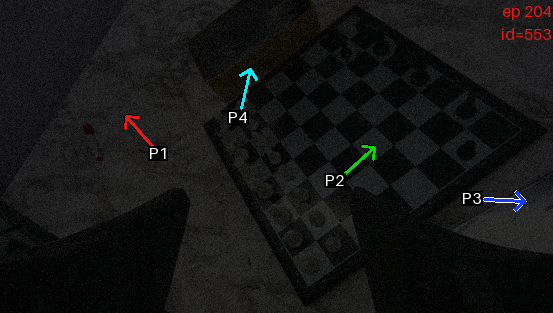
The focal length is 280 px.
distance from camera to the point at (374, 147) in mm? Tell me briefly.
It's 313 millimetres away.
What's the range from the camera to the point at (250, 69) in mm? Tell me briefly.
Somewhere near 413 millimetres.
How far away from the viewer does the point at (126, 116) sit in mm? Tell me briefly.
Close to 527 millimetres.
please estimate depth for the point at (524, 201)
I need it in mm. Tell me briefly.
The point at (524, 201) sits about 256 millimetres away.
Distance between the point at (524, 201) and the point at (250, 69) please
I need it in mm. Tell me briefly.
About 352 millimetres.
